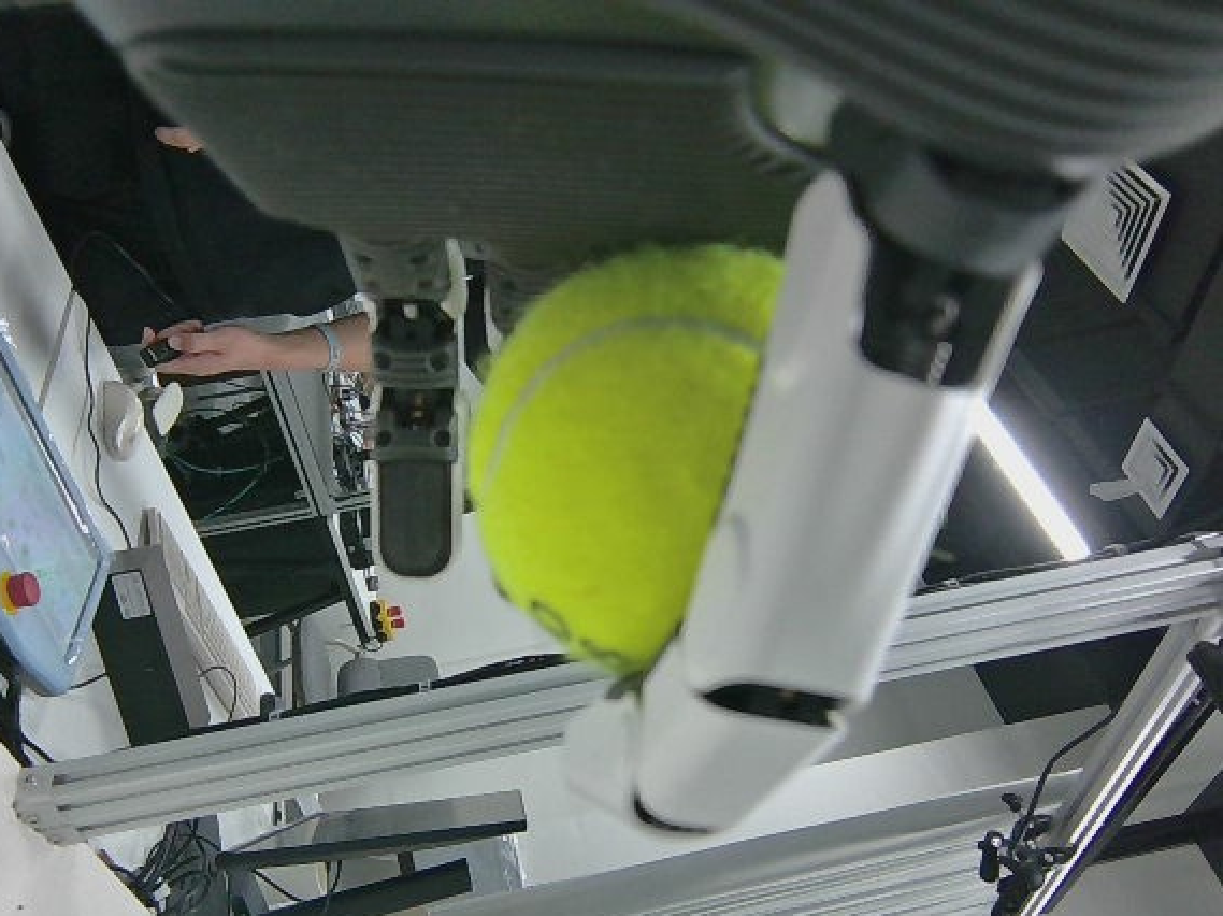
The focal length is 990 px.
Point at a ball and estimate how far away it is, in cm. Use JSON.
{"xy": [635, 439], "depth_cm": 12.9}
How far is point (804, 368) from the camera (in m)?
0.09
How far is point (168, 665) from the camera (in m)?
1.11
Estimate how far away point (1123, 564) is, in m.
0.74
